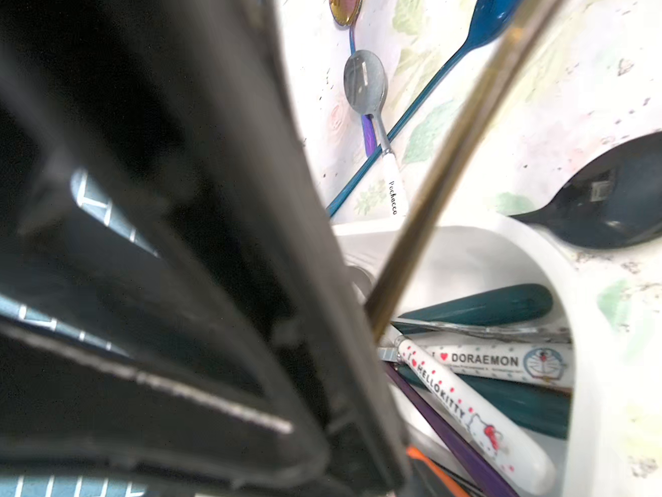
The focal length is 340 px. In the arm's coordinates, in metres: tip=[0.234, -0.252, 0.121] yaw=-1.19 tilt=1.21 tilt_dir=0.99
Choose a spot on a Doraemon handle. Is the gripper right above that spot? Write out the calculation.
Doraemon handle: pixel (497, 360)
Where the gripper would land: (465, 449)
Offset right in the picture ≈ 0.014 m
Offset up in the picture ≈ 0.032 m
Picture right, in the arm's axes = (cos(yaw), sin(yaw)) = (cos(-1.19), sin(-1.19)) = (0.372, -0.928)
Picture up, in the arm's axes = (-sin(yaw), cos(yaw)) = (0.928, 0.372)
Move = offset right × picture right + offset up × picture up = 0.014 × (0.372, -0.928) + 0.032 × (0.928, 0.372) = (0.035, -0.001) m
Target = tip + move = (0.234, -0.252) + (0.035, -0.001) = (0.269, -0.253) m
Distance to move = √(0.035² + (-0.001)²) = 0.035 m
Lined up (within 0.02 m)? 0.035 ≥ 0.02, so no
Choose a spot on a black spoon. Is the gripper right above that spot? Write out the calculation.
Black spoon: pixel (638, 188)
Where the gripper would land: (465, 449)
Offset right in the picture ≈ 0.073 m
Offset up in the picture ≈ 0.083 m
Picture right, in the arm's axes = (cos(yaw), sin(yaw)) = (cos(-1.19), sin(-1.19)) = (0.372, -0.928)
Picture up, in the arm's axes = (-sin(yaw), cos(yaw)) = (0.928, 0.372)
Move = offset right × picture right + offset up × picture up = 0.073 × (0.372, -0.928) + 0.083 × (0.928, 0.372) = (0.104, -0.037) m
Target = tip + move = (0.234, -0.252) + (0.104, -0.037) = (0.338, -0.289) m
Distance to move = √(0.104² + (-0.037)²) = 0.110 m
Lined up (within 0.02 m)? 0.110 ≥ 0.02, so no
